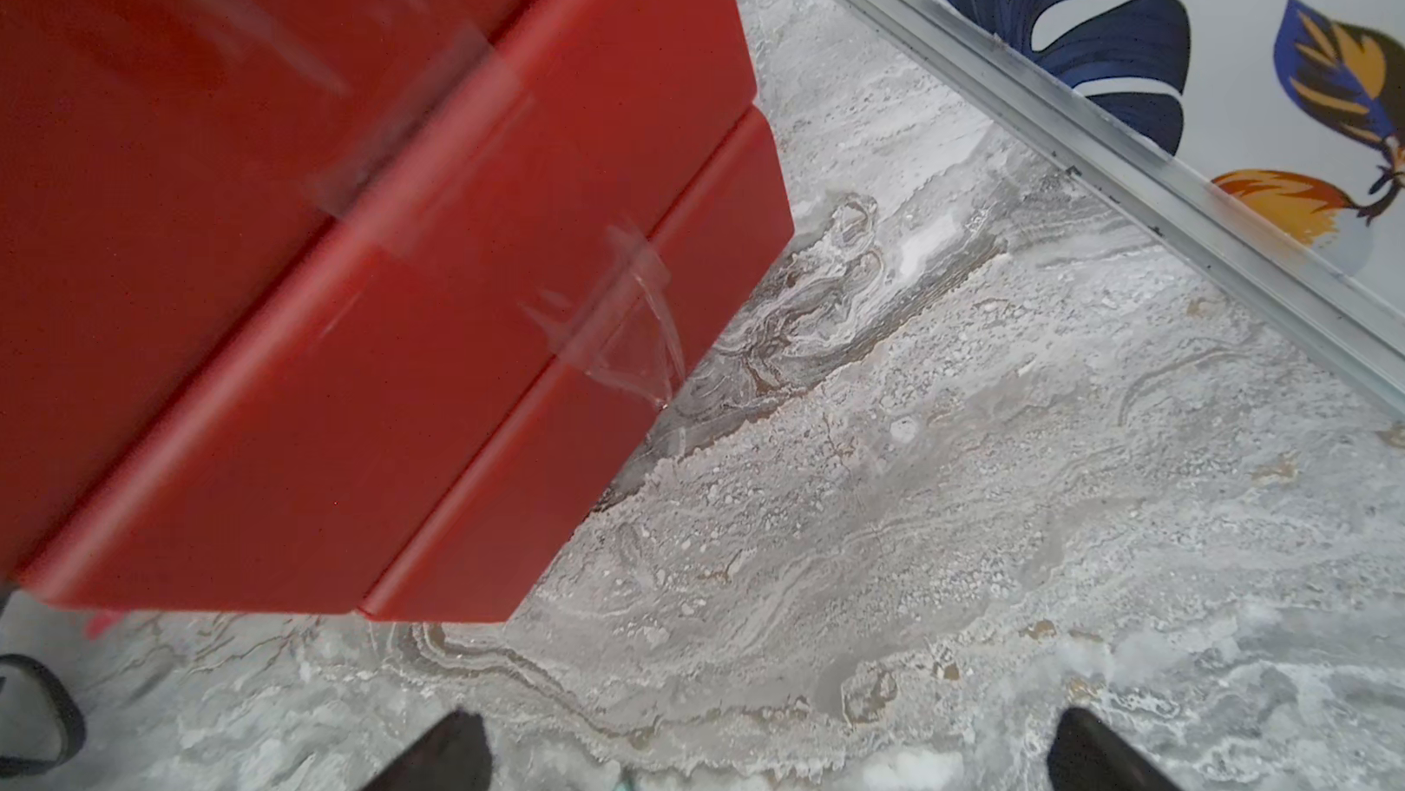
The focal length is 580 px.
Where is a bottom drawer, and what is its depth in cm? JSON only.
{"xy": [470, 563], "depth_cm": 20.1}
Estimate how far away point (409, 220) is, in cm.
12.6
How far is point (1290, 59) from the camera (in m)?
0.230
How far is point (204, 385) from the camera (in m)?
0.115
